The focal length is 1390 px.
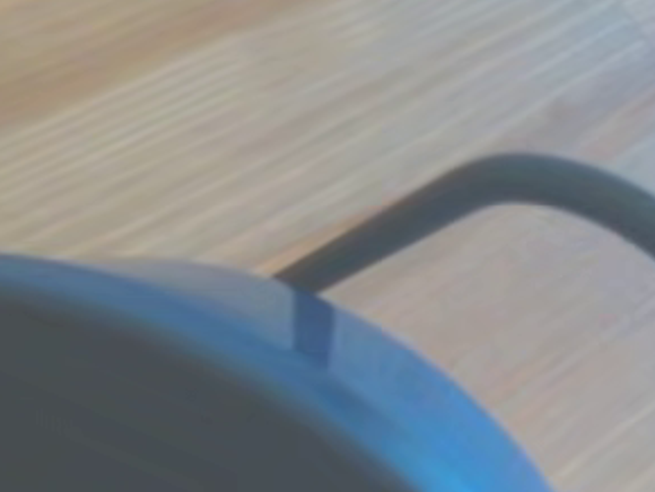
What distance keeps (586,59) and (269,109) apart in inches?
3.11

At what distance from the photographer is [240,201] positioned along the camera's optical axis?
26.0cm

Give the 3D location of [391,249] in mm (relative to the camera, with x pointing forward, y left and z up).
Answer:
(268, -12, -1)

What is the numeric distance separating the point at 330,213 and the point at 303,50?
0.119ft

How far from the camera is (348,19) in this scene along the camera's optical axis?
0.29 metres

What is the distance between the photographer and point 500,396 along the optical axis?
0.26m

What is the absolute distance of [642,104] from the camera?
0.31 meters

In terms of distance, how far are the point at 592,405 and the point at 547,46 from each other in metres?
0.08

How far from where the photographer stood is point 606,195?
0.955 feet

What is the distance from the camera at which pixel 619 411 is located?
27.3 cm

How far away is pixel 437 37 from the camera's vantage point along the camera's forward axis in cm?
29.4

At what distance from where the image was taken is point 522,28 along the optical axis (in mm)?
304

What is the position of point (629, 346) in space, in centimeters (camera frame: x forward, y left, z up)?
(28.0, -6.1, -2.0)

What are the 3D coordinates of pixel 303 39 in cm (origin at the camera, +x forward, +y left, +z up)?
(28.1, 0.5, 4.2)

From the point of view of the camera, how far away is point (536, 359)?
10.64 inches

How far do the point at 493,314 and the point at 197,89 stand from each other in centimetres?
7.2

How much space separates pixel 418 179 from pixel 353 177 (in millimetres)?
14
